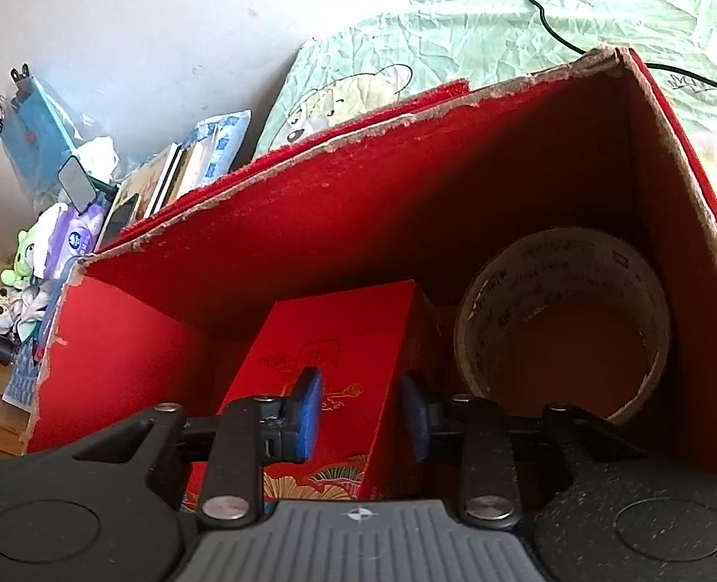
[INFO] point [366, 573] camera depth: 0.046 m
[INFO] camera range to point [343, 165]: 0.153 m
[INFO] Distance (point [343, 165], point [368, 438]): 0.092 m
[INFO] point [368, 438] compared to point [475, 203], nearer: point [368, 438]
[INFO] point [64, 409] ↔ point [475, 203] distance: 0.238 m
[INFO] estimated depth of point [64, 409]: 0.209 m
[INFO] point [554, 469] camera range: 0.073 m
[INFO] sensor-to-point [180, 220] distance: 0.185 m
